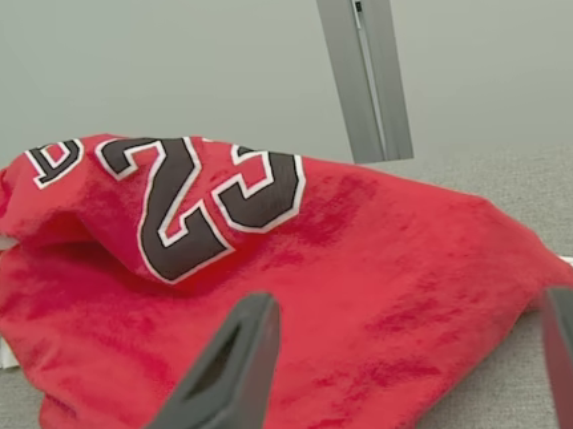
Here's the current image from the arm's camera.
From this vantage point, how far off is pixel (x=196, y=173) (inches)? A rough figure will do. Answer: Pixel (x=196, y=173) sits about 12in away.
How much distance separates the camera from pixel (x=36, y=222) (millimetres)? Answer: 302mm, roughly.
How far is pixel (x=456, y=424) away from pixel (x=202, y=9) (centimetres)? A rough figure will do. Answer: Close to 64cm.
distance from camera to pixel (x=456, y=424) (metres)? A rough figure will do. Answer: Pixel (x=456, y=424) sits about 0.23m away.
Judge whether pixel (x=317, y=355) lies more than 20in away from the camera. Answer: No.
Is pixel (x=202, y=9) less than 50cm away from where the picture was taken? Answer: No.
